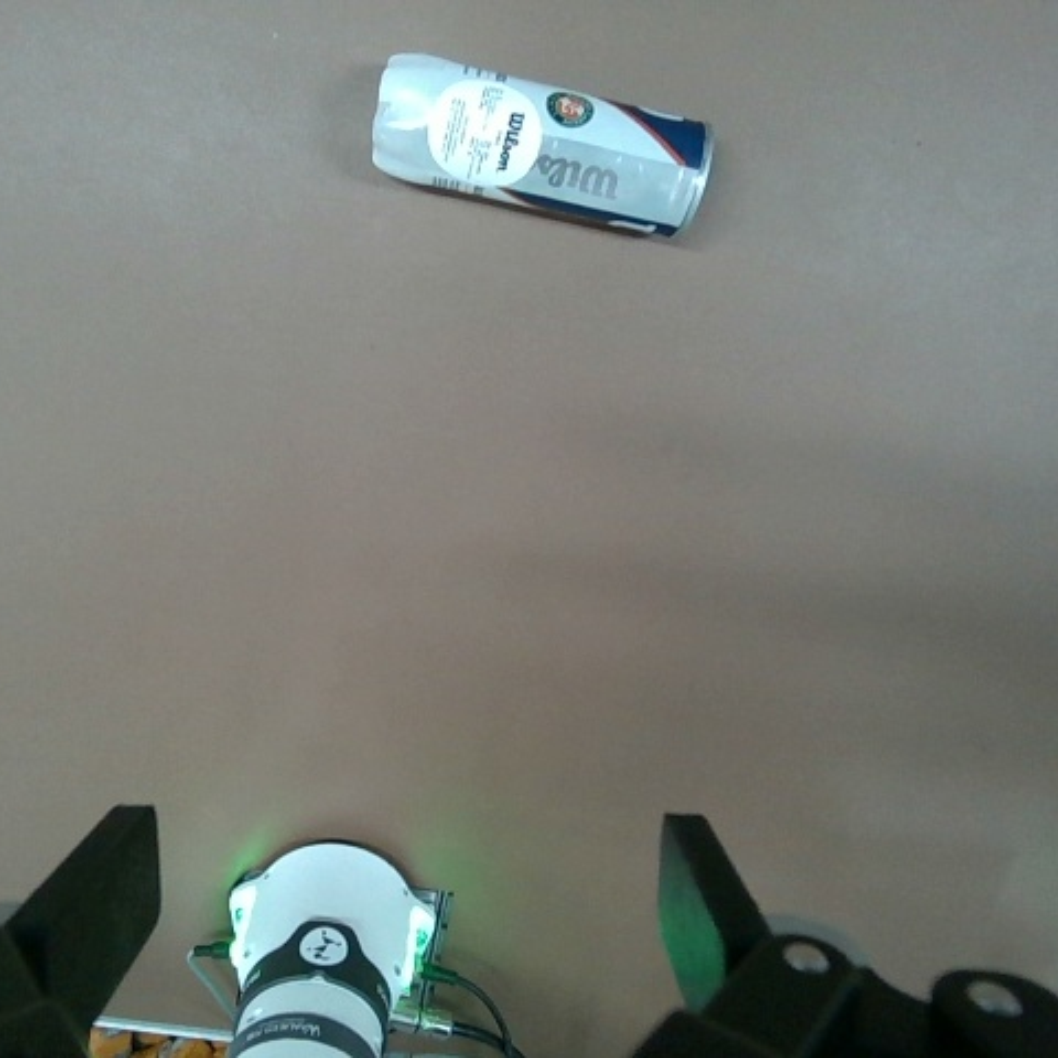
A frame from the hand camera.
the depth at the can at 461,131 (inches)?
20.6in

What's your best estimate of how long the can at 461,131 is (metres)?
0.210m

